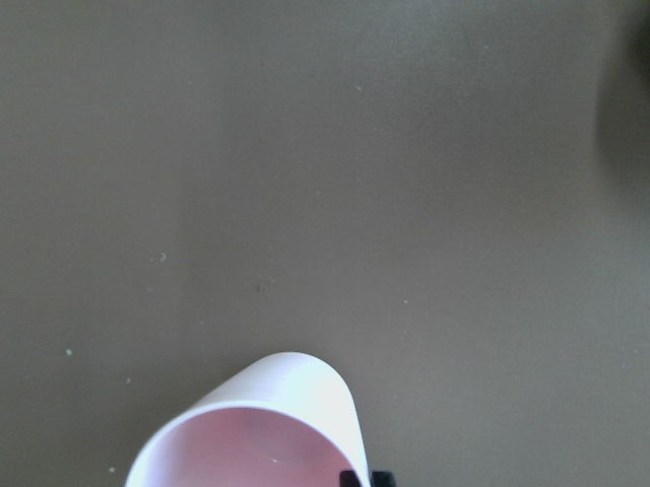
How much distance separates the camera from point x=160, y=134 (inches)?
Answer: 8.6 inches
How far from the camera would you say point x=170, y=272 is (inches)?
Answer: 8.7 inches
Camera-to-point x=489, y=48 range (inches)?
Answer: 8.2 inches
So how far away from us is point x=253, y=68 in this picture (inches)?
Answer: 8.4 inches
